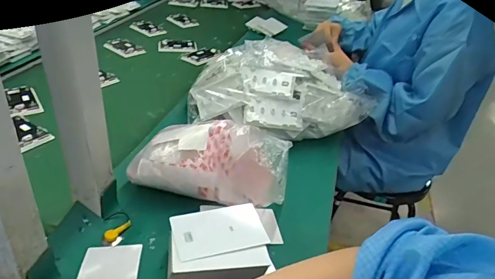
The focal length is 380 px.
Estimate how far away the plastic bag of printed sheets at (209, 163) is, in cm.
54.1
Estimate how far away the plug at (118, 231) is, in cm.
48.9
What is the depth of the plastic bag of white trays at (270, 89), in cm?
71.0
